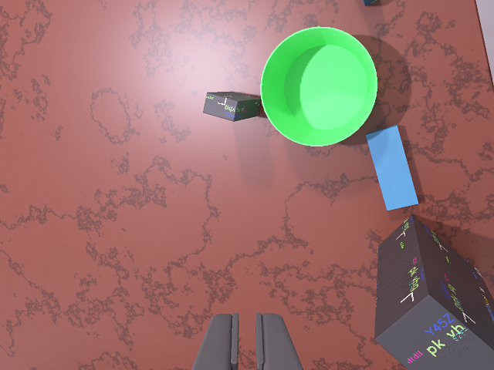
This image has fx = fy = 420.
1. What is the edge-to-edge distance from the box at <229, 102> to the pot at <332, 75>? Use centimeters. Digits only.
1.7
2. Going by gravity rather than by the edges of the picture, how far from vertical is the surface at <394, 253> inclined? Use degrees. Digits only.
0
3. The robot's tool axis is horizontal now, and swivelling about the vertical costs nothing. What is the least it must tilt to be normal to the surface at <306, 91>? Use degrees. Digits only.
90
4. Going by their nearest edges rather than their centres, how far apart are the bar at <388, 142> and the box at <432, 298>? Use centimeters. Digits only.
1.3
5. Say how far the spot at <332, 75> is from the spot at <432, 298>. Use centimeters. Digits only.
25.4
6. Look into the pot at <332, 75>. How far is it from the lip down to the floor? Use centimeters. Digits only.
5.6
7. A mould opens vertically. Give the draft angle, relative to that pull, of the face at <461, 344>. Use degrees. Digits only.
90
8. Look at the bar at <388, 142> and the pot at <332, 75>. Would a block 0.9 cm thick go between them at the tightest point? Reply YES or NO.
YES
